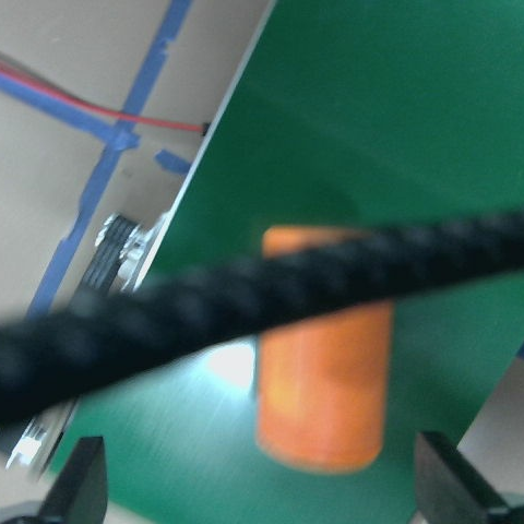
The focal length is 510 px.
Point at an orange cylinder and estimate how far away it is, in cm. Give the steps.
Location: (321, 365)
Edges: (258, 381), (386, 388)
Span in the image = sqrt((386 - 258)**2 + (388 - 381)**2) = 128 px
True span ~ 4.7 cm
Depth = focal length * true span / span in the image = 510 * 4.7 / 128 = 18.7 cm
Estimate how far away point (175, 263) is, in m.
0.204
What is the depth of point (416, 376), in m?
0.207
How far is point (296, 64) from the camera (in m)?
0.191
